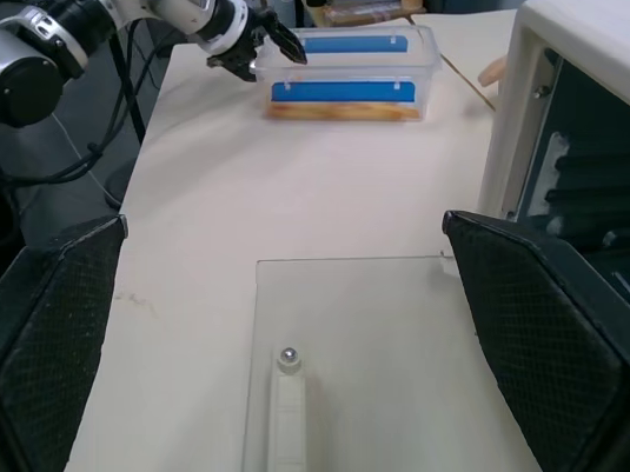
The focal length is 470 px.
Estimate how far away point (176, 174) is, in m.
0.461
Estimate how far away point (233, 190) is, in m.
0.431
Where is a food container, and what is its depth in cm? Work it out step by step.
Position in the image: (366, 74)
Endpoints: (253, 72), (433, 72)
Apparent span = 433 - 253 = 180 px
True span: about 18.2 cm
Depth = focal length * true span / apparent span = 470 * 18.2 / 180 = 47.5 cm
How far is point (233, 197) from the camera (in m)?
0.422
